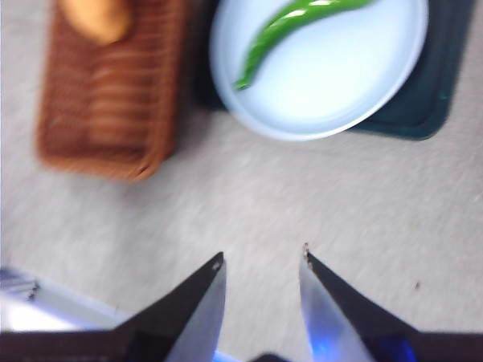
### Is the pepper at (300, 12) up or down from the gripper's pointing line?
up

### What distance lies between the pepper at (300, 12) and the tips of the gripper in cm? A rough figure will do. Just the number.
29

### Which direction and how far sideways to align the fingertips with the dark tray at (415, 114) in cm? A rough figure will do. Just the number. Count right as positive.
13

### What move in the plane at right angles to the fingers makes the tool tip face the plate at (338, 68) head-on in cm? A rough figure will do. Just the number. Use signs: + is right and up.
7, 6

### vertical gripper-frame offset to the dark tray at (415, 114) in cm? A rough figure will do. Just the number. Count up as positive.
2

